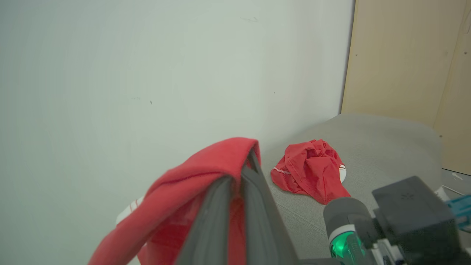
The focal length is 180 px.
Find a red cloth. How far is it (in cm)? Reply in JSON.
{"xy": [306, 176], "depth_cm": 49.2}
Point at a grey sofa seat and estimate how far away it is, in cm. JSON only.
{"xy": [388, 148], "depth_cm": 67.2}
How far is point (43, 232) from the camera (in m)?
0.399
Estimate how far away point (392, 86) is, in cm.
112.2
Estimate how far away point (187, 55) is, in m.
0.545
